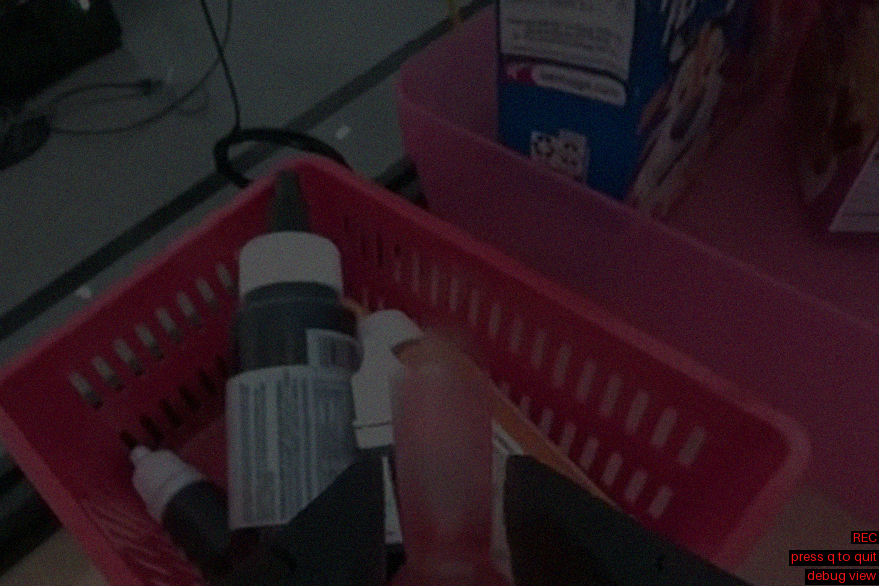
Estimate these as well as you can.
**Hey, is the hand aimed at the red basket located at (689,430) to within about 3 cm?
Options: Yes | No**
No

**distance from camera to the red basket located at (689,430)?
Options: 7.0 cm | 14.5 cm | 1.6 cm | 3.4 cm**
14.5 cm

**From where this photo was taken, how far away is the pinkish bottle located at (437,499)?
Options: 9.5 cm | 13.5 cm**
9.5 cm

